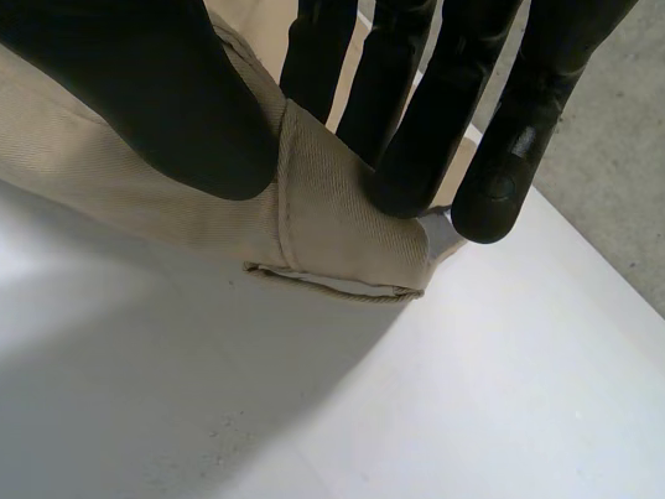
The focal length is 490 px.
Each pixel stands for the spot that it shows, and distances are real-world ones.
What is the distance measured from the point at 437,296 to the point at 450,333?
0.086ft

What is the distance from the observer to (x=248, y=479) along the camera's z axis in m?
0.151

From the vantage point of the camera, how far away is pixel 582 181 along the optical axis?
0.588 metres

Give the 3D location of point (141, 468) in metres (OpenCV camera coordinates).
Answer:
(-0.053, 0.060, 0.136)

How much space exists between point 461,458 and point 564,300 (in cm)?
24.3

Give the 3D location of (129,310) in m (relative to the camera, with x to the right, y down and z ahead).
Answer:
(-0.068, 0.020, 0.165)

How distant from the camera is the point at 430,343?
24.8 cm

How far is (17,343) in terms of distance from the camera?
13.8 cm

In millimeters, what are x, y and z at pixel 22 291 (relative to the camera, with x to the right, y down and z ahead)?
(-94, 13, 147)

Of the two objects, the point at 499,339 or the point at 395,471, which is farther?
the point at 499,339

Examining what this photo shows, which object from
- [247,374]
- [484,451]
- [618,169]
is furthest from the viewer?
[618,169]

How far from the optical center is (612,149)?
0.563 meters

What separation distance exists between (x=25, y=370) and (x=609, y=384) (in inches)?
14.07

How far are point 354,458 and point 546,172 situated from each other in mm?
531

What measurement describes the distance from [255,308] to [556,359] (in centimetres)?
21.9

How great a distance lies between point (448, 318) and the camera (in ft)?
0.898

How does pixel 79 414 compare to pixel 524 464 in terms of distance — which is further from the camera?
pixel 524 464

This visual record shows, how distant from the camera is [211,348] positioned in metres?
0.174

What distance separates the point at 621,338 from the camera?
1.406 ft

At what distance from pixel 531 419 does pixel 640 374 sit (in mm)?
203

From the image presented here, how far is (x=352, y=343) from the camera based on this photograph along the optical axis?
0.216 meters

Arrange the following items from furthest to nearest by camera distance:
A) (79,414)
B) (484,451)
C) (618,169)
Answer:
(618,169)
(484,451)
(79,414)

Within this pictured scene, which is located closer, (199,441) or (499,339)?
(199,441)
